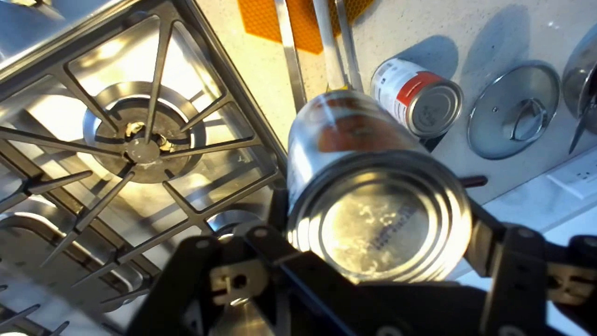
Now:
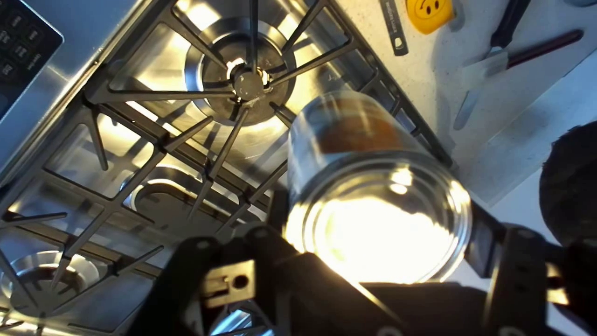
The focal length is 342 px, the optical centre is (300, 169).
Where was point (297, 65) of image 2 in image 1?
[206, 143]
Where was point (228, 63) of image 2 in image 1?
[129, 124]
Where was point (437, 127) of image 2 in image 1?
hidden
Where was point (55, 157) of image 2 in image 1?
out of view
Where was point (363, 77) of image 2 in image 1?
[269, 169]
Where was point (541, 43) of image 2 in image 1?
hidden
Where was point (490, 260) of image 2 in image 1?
on the gripper
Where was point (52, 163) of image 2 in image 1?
out of view
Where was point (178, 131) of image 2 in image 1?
[63, 173]
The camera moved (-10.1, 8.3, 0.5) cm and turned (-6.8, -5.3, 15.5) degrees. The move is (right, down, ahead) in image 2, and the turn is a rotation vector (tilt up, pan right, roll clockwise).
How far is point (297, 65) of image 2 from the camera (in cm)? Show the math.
In image 1: (206, 143)
Lens distortion: small
Corrected for the turn = (206, 143) rotated by (6.8, 5.3, -15.5) degrees = (229, 125)
Shift in x = 229 - 297 = -68 px
Pixels from centre = 229 - 300 = -71 px
Depth = (focal length * move right - pixels from centre * move ahead) / shift = (342 * (-10.1) - (-71) * 0.5) / (-68) = (-3454.2 - (-35.5)) / (-68) = -3418.7 / (-68) = 50.3 cm
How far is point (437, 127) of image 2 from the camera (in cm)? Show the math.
In image 1: hidden, so can't triangulate
Depth ~ 62.1 cm
